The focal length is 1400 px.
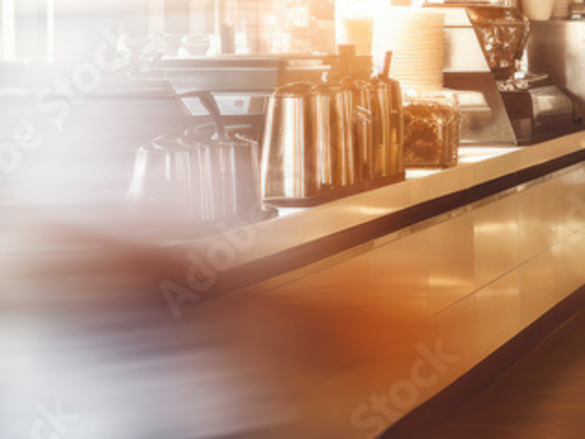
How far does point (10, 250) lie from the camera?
2.47 meters

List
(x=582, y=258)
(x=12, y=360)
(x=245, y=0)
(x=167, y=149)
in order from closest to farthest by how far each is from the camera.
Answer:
1. (x=12, y=360)
2. (x=167, y=149)
3. (x=582, y=258)
4. (x=245, y=0)

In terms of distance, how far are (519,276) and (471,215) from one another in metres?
0.76

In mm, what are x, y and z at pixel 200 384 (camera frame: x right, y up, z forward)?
(-181, -329, 2895)

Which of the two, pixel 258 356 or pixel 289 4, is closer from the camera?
pixel 258 356

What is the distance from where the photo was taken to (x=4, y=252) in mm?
2461

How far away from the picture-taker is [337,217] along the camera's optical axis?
11.6 feet

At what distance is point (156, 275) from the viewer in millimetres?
2731

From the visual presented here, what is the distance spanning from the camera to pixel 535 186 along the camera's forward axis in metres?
5.65

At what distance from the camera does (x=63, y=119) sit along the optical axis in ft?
9.94

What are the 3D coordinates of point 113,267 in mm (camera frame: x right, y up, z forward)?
(-327, -86, 2658)

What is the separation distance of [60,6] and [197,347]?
5318mm

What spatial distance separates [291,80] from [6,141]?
1.32 metres

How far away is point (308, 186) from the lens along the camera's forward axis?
12.0ft

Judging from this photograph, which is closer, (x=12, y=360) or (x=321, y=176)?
(x=12, y=360)

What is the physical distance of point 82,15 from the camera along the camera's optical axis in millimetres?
7895

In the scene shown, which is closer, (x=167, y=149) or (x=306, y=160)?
(x=167, y=149)

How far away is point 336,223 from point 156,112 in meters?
0.63

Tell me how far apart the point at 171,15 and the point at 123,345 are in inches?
261

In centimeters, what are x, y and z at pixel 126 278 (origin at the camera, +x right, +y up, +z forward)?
(-30, -11, 267)

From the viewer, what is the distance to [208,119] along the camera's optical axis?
325 cm

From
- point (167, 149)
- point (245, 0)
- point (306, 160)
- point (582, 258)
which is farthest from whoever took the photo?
point (245, 0)

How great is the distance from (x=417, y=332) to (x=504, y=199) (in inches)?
44.6
